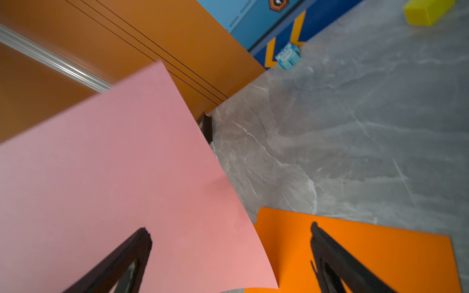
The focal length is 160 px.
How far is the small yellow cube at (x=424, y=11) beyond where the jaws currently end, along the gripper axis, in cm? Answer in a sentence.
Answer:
The forward offset of the small yellow cube at (x=424, y=11) from the gripper's fingertips along the approach axis is 19.0 cm.
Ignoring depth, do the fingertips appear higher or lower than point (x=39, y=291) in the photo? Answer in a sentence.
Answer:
In the photo, the fingertips appear higher than point (x=39, y=291).
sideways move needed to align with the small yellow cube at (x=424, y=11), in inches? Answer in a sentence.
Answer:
With respect to the gripper tips, the lateral displacement of the small yellow cube at (x=424, y=11) is 9.5 in right.
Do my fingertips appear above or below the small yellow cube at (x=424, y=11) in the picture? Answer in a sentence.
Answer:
In the picture, the fingertips are below the small yellow cube at (x=424, y=11).
